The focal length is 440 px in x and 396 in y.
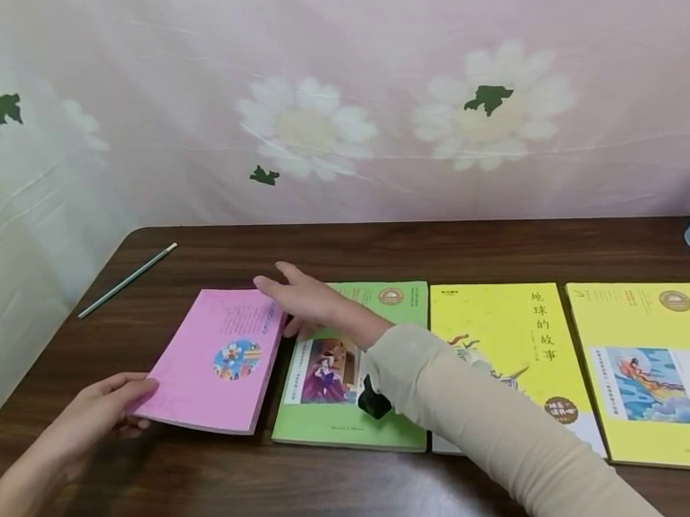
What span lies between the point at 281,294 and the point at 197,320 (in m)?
0.16

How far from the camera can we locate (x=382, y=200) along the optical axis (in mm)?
680

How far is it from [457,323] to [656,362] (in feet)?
0.72

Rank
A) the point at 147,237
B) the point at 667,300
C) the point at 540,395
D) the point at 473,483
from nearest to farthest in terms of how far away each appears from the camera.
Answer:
the point at 473,483 → the point at 540,395 → the point at 667,300 → the point at 147,237

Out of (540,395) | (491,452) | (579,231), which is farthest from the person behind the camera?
(579,231)

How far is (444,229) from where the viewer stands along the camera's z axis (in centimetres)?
72.7

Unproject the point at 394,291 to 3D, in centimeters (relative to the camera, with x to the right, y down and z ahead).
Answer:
(6.8, 5.0, 60.3)

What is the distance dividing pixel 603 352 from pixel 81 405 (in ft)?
1.80

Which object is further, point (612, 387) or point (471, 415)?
point (612, 387)

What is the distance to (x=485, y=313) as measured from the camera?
0.56 meters

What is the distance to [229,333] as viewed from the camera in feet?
1.83

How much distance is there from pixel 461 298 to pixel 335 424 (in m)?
0.24

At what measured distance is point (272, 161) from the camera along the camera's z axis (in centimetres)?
63.9

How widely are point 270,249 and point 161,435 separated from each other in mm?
340

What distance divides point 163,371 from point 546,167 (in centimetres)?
55.4

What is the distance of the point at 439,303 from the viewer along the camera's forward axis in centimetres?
59.0

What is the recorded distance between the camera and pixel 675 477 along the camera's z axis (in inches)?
16.48

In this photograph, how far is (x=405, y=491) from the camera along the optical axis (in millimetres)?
442

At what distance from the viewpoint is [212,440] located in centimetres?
50.6

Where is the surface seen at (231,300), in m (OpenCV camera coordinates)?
(-0.151, 0.063, 0.601)

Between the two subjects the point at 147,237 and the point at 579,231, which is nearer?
the point at 579,231

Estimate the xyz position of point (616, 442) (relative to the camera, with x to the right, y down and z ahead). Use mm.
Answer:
(269, 202, 434)
